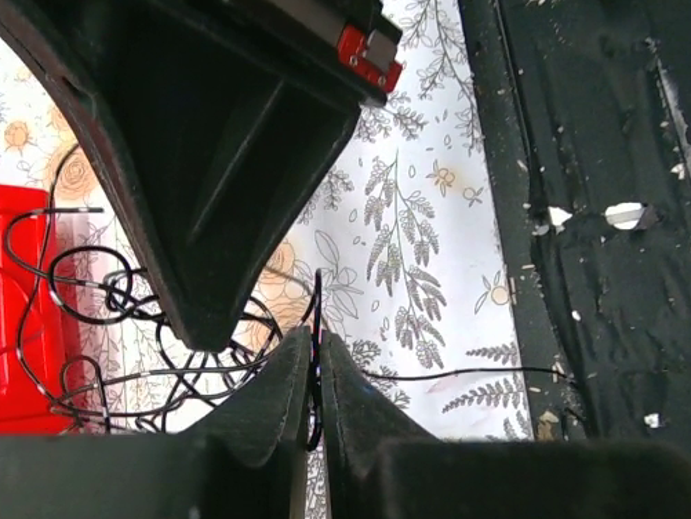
Is the spot at column 28, row 131 out past 800 mm from the camera?
[A] Yes [B] No
B
The spot at column 199, row 113 — depth?
[A] 266 mm [B] 121 mm
B
Camera distance of the spot at column 142, row 175?
[A] 61 mm [B] 462 mm [C] 235 mm [D] 120 mm
D
Between the spot at column 421, row 24 and the spot at column 10, row 367, what's closest to the camera?
[A] the spot at column 421, row 24 [B] the spot at column 10, row 367
B
Work out which of the spot at column 661, row 268 and the spot at column 413, row 428 is closer to the camera.
[A] the spot at column 413, row 428 [B] the spot at column 661, row 268
A
Not the pixel distance, the real one: how far is the spot at column 413, row 428 from the spot at column 421, row 24?
[A] 432 mm [B] 264 mm
B
